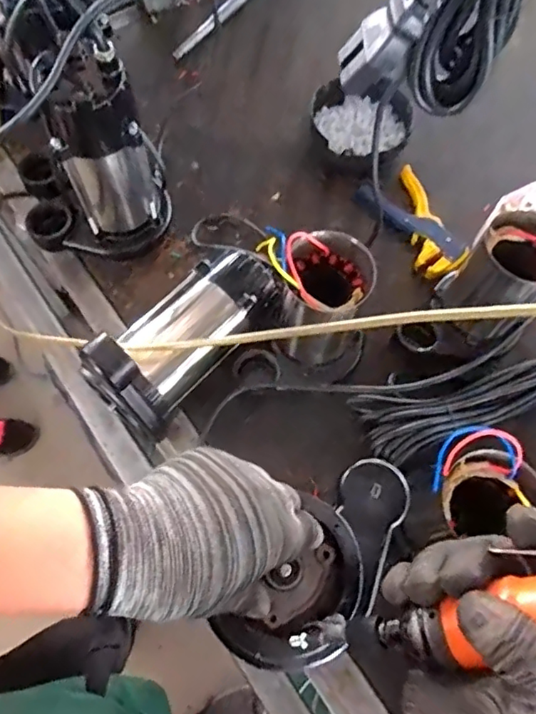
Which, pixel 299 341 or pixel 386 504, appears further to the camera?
pixel 299 341

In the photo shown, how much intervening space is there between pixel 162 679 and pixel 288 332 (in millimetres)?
1163

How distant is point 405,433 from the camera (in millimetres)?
621

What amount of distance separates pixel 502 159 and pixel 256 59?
1.334 feet

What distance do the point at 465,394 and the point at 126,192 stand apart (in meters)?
0.452

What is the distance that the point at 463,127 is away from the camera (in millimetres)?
843

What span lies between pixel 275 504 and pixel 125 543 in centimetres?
9.2

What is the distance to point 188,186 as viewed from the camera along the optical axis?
2.601 ft

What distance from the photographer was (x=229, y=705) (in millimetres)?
1228

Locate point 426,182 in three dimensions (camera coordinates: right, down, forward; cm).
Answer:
(22.8, -25.2, 80.1)

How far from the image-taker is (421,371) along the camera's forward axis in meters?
0.673

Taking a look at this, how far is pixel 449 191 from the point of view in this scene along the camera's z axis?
2.612 feet

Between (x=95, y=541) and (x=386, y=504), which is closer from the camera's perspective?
(x=95, y=541)

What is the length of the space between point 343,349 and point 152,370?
0.734 ft

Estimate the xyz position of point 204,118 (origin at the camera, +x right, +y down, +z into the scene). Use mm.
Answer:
(-95, -360, 840)

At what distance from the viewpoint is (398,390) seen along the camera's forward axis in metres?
0.648

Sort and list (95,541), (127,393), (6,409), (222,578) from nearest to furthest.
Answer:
1. (95,541)
2. (222,578)
3. (127,393)
4. (6,409)

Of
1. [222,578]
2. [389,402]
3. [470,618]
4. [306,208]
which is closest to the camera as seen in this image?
[470,618]

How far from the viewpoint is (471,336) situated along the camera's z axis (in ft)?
2.194

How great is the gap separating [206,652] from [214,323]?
101.5cm

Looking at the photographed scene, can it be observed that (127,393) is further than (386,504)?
Yes

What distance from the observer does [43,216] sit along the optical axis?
702mm

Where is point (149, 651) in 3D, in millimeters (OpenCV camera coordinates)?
(-287, 713, 1346)
